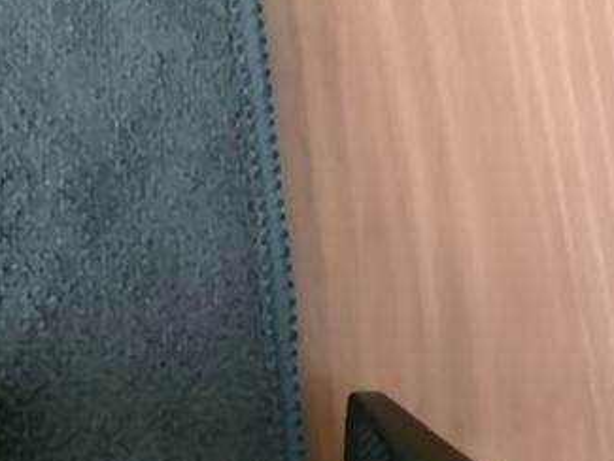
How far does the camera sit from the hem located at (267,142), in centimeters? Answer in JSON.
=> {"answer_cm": 12.3}
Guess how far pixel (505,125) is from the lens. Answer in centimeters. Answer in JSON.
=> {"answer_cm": 13.5}
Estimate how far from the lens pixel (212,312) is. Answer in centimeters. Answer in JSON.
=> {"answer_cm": 12.1}
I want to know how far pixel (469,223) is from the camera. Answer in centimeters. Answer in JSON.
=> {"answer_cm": 13.3}
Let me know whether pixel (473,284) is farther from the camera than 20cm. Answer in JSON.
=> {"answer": false}
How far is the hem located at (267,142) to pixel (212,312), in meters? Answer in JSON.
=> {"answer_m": 0.030}
